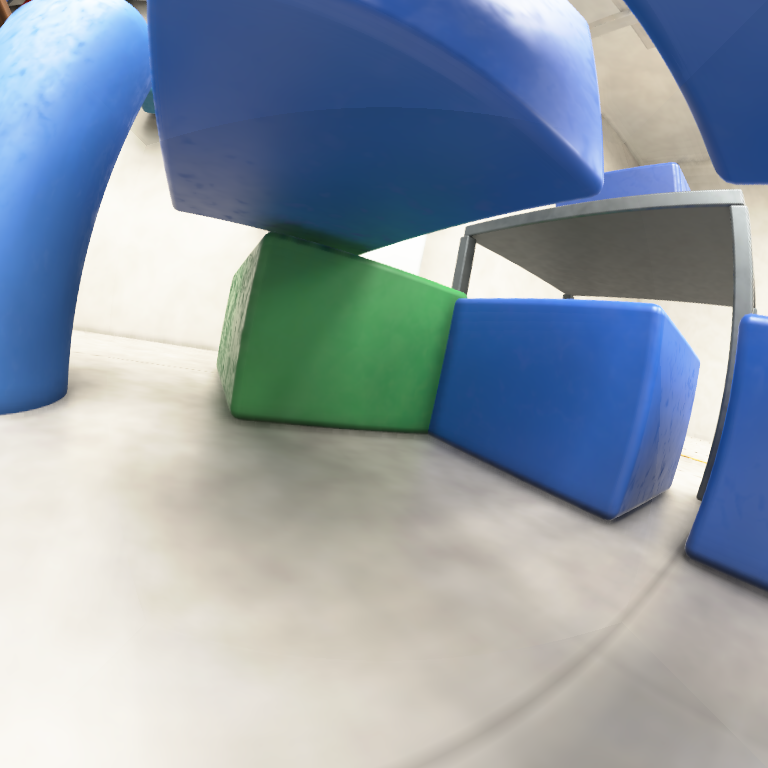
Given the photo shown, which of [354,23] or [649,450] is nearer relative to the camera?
[354,23]

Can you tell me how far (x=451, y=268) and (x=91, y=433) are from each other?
255.1 centimetres

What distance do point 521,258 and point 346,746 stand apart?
182.3cm

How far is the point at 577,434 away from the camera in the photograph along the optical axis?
0.497m

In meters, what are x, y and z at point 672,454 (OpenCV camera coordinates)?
(0.612, 0.150, 0.561)

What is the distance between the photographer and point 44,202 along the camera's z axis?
0.280 meters

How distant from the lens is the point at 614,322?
458mm

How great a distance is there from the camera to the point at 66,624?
0.105 metres

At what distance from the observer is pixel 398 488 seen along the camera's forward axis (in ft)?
1.529

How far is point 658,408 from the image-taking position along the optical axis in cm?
43.5

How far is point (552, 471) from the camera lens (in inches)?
20.71

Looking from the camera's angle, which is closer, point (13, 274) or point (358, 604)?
point (358, 604)

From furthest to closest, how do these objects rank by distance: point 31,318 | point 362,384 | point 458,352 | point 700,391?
1. point 700,391
2. point 458,352
3. point 362,384
4. point 31,318

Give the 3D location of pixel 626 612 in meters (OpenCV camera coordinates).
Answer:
(0.219, 0.206, 0.217)

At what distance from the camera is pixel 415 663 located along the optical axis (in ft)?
0.547

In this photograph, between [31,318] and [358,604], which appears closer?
[358,604]

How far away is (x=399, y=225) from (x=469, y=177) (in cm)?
21.0

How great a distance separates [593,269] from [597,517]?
1.386 metres

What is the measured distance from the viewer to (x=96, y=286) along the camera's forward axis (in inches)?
56.31

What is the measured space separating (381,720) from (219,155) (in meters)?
0.538

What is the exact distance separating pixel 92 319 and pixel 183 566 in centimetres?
198.2

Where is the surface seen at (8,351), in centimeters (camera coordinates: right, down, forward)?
(-52.2, -4.5, 28.7)

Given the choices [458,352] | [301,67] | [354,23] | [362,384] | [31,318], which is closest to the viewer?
[354,23]
